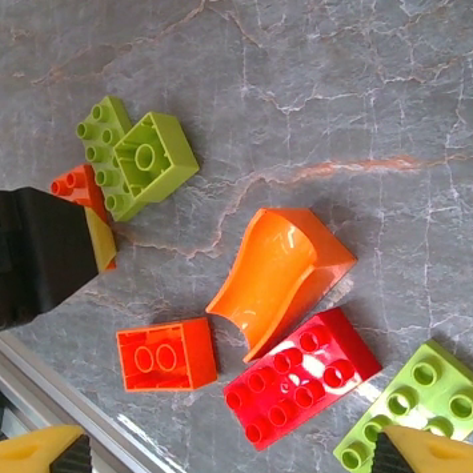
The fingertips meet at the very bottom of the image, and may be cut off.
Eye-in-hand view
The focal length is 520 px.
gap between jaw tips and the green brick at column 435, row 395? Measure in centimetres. 12.1 cm
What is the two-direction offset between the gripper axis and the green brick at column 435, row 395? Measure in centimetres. right: 7.4 cm; down: 5.6 cm
